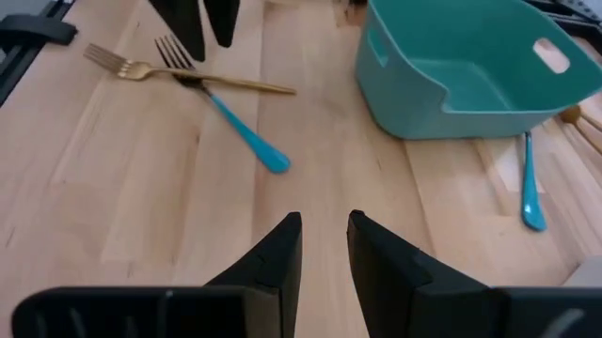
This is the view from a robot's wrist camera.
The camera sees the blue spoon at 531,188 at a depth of 281 millimeters.
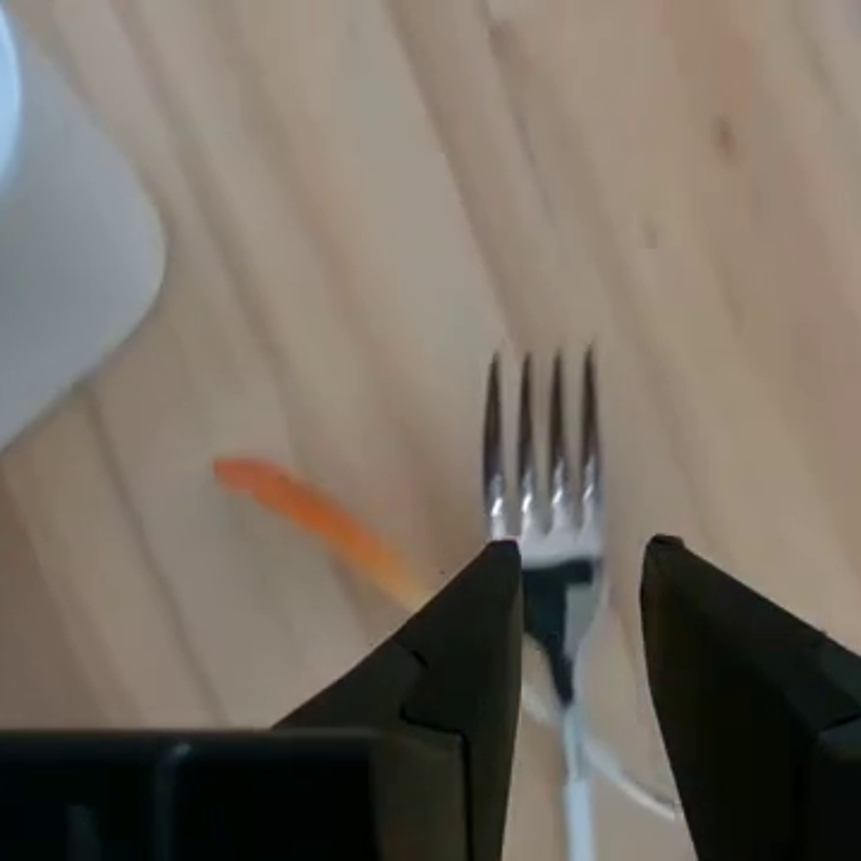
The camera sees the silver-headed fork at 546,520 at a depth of 175 millimeters.
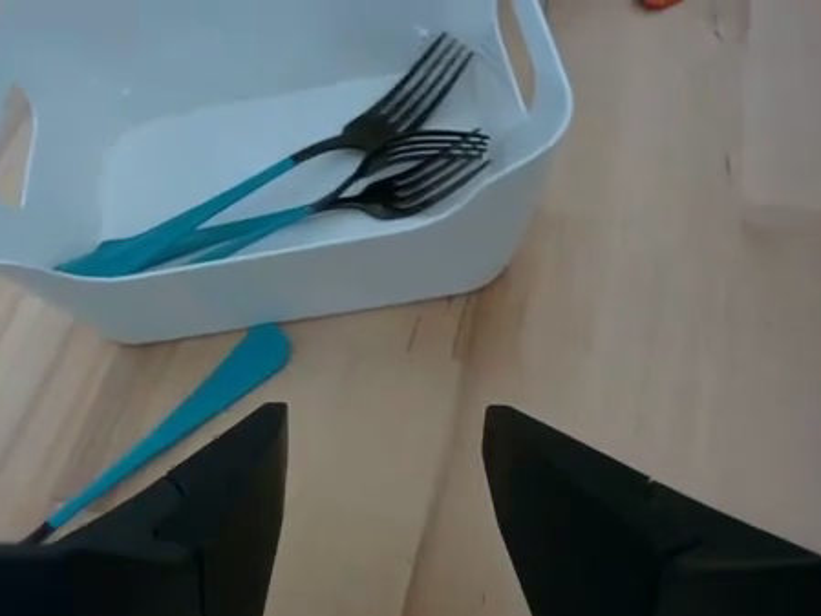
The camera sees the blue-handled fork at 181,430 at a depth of 224 millimeters.
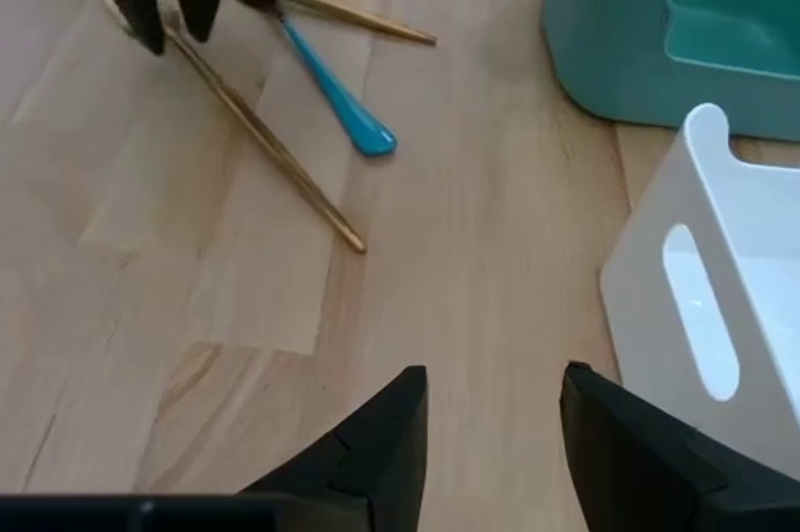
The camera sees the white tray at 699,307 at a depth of 236 millimeters.
